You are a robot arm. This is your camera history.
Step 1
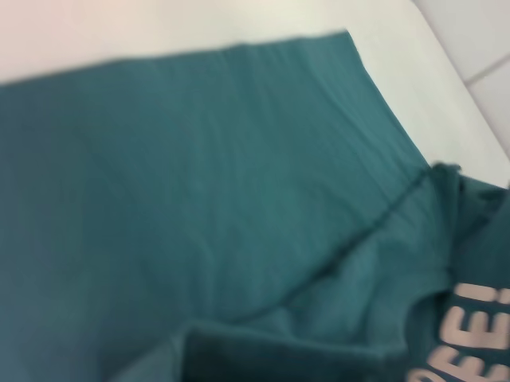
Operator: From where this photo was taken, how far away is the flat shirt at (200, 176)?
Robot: 35.7 cm
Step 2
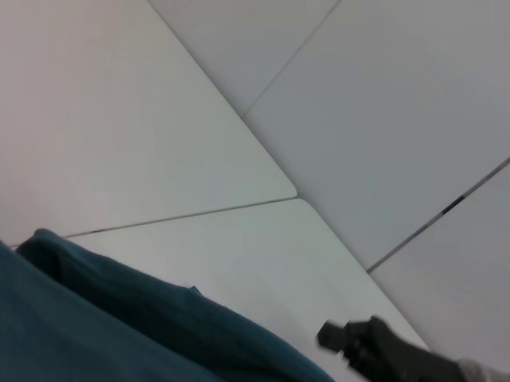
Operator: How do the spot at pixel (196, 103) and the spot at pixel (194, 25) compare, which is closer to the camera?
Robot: the spot at pixel (196, 103)
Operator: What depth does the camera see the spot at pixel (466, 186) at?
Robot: 73.9 cm
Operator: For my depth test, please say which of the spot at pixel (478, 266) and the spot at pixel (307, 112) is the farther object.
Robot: the spot at pixel (307, 112)
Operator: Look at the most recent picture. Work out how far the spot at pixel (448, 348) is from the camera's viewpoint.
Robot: 77.1 cm
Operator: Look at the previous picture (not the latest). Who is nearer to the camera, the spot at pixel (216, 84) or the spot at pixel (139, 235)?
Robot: the spot at pixel (139, 235)
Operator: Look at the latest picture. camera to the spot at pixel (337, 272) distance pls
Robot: 76.4 cm
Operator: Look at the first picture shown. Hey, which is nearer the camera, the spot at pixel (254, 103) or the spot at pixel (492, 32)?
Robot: the spot at pixel (254, 103)
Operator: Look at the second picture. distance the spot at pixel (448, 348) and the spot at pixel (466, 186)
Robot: 25.8 cm
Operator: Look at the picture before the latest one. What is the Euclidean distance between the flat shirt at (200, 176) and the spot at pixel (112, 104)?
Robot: 7.9 cm
